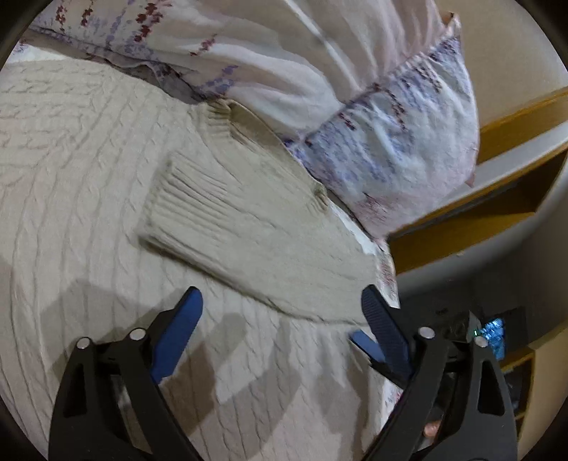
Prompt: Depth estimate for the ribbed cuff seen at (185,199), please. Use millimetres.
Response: 134 millimeters

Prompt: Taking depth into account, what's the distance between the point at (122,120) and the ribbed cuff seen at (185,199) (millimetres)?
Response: 76 millimeters

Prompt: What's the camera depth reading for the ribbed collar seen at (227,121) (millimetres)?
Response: 185 millimeters

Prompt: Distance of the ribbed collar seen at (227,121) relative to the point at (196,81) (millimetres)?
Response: 51 millimeters

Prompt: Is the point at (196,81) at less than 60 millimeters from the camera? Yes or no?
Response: No

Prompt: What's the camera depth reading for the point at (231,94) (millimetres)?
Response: 165 millimeters

